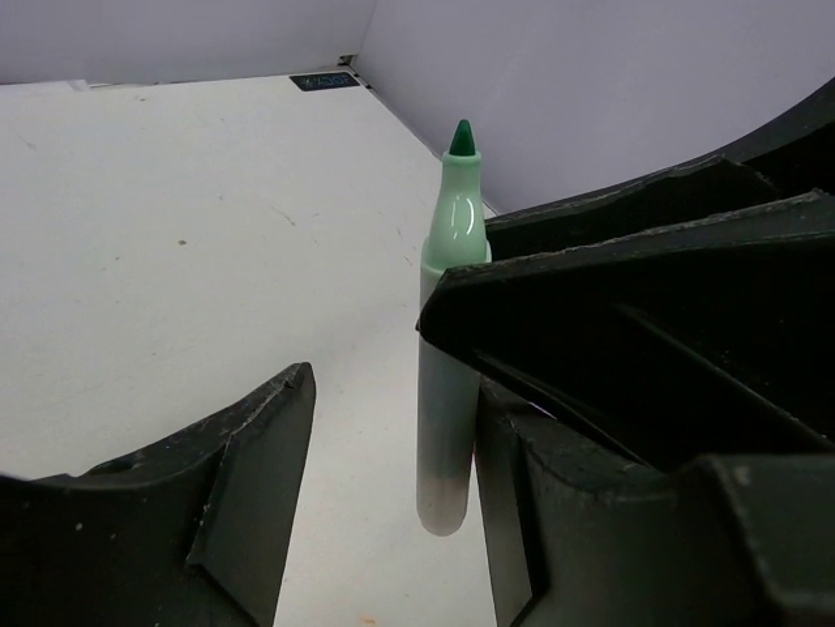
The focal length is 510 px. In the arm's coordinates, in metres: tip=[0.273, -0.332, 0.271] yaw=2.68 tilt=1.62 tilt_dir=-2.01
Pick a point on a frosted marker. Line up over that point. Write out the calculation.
Frosted marker: pixel (457, 242)
Where the gripper would land: (238, 590)
Error right in the picture ≈ -0.010 m (as if seen from straight overhead; perspective puts the point's pixel right of the landing spot)
Error up in the picture ≈ -0.012 m (as if seen from straight overhead; perspective puts the point's pixel above the landing spot)
Picture right, in the arm's axes = (cos(yaw), sin(yaw)) = (cos(2.68), sin(2.68)) = (-0.895, 0.445)
Picture up, in the arm's axes = (-sin(yaw), cos(yaw)) = (-0.445, -0.895)
Move = error right × picture right + error up × picture up = -0.010 × (-0.895, 0.445) + (-0.012) × (-0.445, -0.895) = (0.014, 0.006) m
Target = tip + move = (0.273, -0.332) + (0.014, 0.006) = (0.287, -0.326) m
Distance to move = √(0.014² + 0.006²) = 0.015 m
Lined up already (within 0.02 m)? 0.015 < 0.02, so yes
